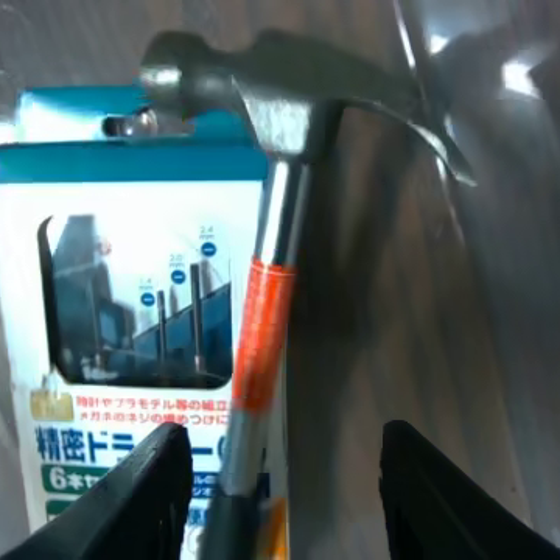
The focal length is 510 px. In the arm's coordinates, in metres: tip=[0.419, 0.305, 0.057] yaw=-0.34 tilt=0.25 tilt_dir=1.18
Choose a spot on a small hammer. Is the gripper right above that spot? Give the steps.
Small hammer: at (269, 296)
Going straight down, the gripper lands at: (275, 406)
Gap right in the picture ≈ -0.002 m
Gap up in the picture ≈ 0.027 m
Picture right, in the arm's axes = (cos(yaw), sin(yaw)) = (cos(-0.34), sin(-0.34)) = (0.943, -0.333)
Picture up, in the arm's axes = (-sin(yaw), cos(yaw)) = (0.333, 0.943)
Move = gap right × picture right + gap up × picture up = -0.002 × (0.943, -0.333) + 0.027 × (0.333, 0.943) = (0.007, 0.026) m
Goal = tip + move = (0.419, 0.305) + (0.007, 0.026) = (0.426, 0.331) m
Length of the move = √(0.007² + 0.026²) = 0.027 m
Lined up (within 0.02 m)? 0.027 ≥ 0.02, so no
